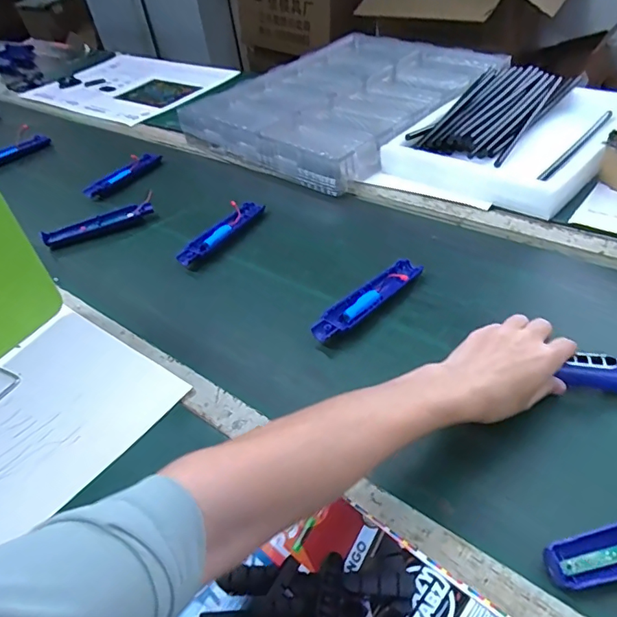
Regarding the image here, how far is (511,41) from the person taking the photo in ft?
5.87

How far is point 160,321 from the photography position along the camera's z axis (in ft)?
2.54

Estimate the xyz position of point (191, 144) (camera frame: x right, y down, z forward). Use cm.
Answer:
(-24.2, -34.0, 103.4)

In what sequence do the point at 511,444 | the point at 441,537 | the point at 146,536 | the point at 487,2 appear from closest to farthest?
the point at 146,536
the point at 441,537
the point at 511,444
the point at 487,2

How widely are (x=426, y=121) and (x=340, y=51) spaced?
52.0cm

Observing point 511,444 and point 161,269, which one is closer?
point 511,444

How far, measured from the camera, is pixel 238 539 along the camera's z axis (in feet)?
0.90

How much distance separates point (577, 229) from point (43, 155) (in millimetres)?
1138

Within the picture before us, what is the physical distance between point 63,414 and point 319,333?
0.28m

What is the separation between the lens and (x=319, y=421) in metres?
0.31

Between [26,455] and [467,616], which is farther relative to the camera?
[26,455]

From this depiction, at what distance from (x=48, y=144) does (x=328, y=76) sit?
690 millimetres

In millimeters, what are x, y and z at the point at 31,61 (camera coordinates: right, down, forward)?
(-1070, -952, 1946)

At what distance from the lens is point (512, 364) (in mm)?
410

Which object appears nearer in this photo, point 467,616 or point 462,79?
point 467,616

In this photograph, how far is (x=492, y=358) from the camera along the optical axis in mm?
416

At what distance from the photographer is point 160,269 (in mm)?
773

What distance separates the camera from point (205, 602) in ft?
1.17

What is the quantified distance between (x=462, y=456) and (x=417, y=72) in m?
0.93

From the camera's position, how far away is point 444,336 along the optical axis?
1.885 feet

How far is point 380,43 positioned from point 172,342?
0.98 meters

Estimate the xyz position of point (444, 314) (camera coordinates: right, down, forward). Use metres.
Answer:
(0.164, 0.007, 0.589)

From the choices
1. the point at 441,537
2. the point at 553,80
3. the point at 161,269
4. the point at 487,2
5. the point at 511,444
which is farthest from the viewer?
the point at 487,2
